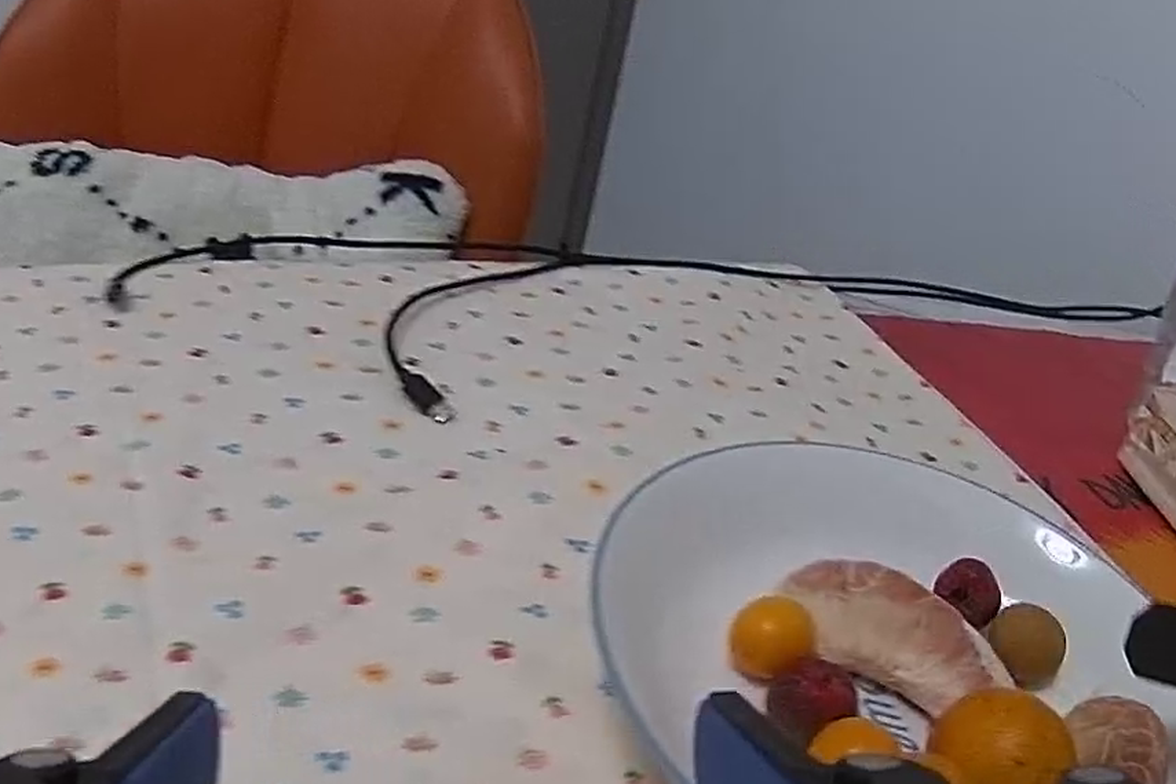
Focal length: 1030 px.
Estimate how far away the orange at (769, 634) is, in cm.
29.8
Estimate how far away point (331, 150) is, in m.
0.83
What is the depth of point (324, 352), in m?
0.43
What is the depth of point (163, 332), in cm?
41.9
